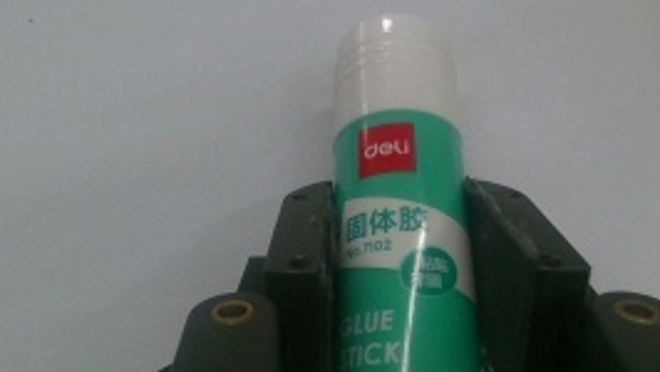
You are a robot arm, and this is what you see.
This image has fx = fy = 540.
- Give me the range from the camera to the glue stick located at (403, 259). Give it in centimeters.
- about 7.6 cm
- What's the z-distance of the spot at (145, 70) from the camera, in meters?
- about 0.139 m
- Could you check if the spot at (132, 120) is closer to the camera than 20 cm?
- yes
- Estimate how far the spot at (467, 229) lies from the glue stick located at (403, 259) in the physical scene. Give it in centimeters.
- about 1.5 cm
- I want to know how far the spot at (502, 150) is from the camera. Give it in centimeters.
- about 12.2 cm
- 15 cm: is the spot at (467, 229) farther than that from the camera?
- no
